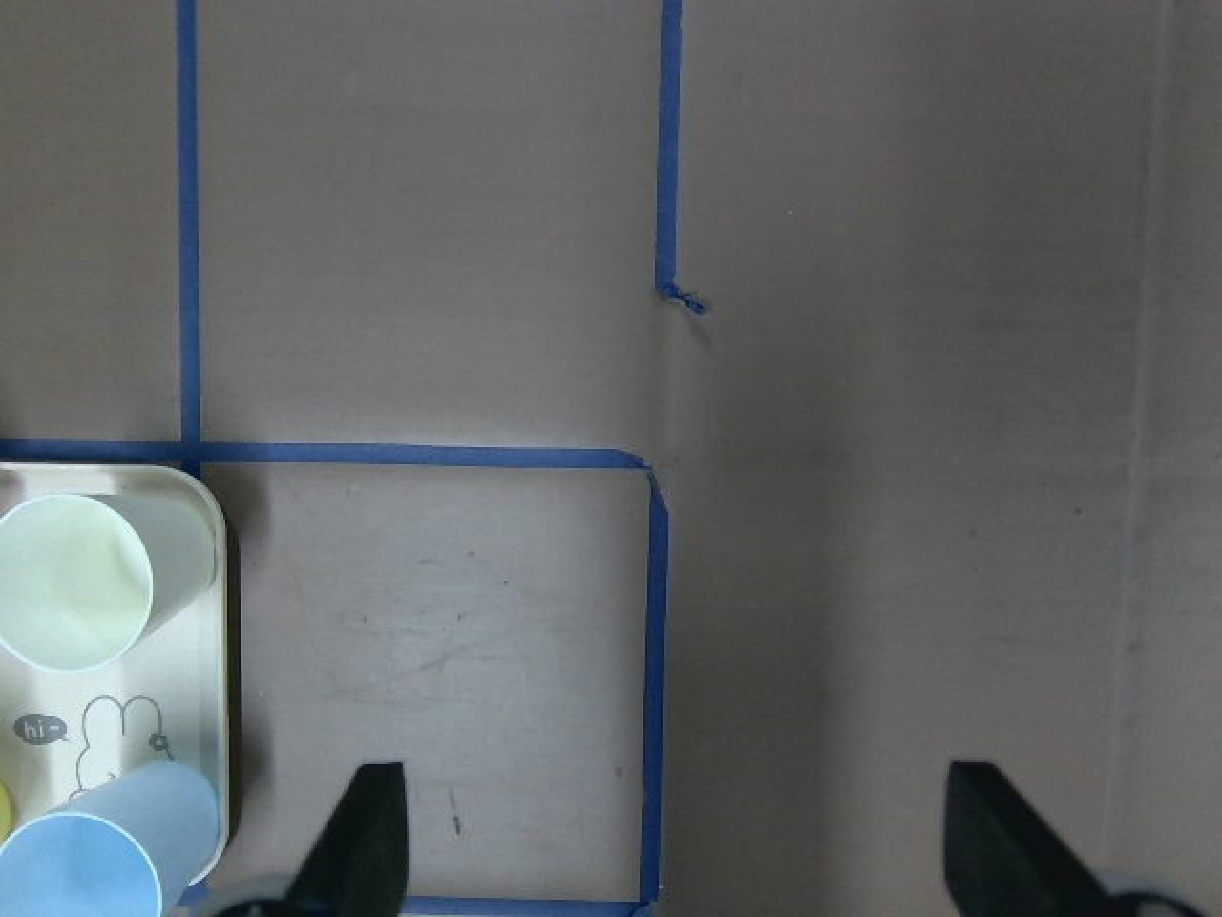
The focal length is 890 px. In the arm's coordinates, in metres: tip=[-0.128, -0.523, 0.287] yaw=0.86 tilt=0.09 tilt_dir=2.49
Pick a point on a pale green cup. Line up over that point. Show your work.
Pale green cup: pixel (77, 583)
Where the gripper would land: (648, 560)
Error right in the picture ≈ -0.293 m
Error up in the picture ≈ -0.005 m
Picture right, in the arm's axes = (cos(yaw), sin(yaw)) = (cos(0.86), sin(0.86)) = (0.652, 0.758)
Picture up, in the arm's axes = (-sin(yaw), cos(yaw)) = (-0.758, 0.652)
Move = error right × picture right + error up × picture up = -0.293 × (0.652, 0.758) + (-0.005) × (-0.758, 0.652) = (-0.187, -0.225) m
Target = tip + move = (-0.128, -0.523) + (-0.187, -0.225) = (-0.315, -0.748) m
Length of the move = √((-0.187)² + (-0.225)²) = 0.293 m
Already lined up (within 0.02 m)? 0.293 ≥ 0.02, so no
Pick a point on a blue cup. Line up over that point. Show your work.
Blue cup: pixel (96, 881)
Where the gripper would land: (648, 560)
Error right in the picture ≈ -0.275 m
Error up in the picture ≈ -0.150 m
Picture right, in the arm's axes = (cos(yaw), sin(yaw)) = (cos(0.86), sin(0.86)) = (0.652, 0.758)
Picture up, in the arm's axes = (-sin(yaw), cos(yaw)) = (-0.758, 0.652)
Move = error right × picture right + error up × picture up = -0.275 × (0.652, 0.758) + (-0.150) × (-0.758, 0.652) = (-0.066, -0.306) m
Target = tip + move = (-0.128, -0.523) + (-0.066, -0.306) = (-0.194, -0.829) m
Length of the move = √((-0.066)² + (-0.306)²) = 0.313 m
Already lined up (within 0.02 m)? 0.313 ≥ 0.02, so no
